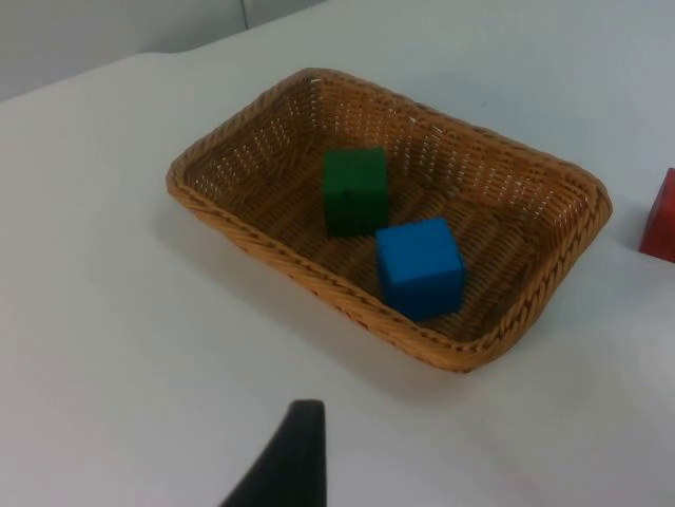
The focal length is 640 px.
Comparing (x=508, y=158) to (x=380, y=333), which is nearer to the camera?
(x=380, y=333)

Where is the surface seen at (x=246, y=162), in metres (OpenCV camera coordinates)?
(-0.081, -0.088, 0.553)

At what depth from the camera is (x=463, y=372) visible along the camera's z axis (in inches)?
17.63

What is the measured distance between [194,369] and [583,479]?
0.872 ft

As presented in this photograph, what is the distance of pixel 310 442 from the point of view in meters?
0.115

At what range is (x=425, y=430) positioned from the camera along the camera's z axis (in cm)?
42.2

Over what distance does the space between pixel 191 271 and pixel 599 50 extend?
484mm

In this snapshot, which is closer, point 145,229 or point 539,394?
point 539,394

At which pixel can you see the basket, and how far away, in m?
(244, 238), 0.455 m

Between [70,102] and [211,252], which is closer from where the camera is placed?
[211,252]

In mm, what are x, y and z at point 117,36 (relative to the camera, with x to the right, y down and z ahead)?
(-239, -246, 701)

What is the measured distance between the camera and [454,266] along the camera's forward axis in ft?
1.402

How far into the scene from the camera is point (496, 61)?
683mm

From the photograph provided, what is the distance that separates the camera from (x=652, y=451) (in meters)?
0.406

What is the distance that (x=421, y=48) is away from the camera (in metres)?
0.708

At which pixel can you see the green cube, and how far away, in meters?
(355, 190), 0.481 meters

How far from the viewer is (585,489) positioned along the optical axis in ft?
1.291

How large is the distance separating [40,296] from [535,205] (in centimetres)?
39.2

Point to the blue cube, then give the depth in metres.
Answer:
[421, 267], 0.429 metres

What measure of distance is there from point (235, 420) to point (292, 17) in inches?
20.29
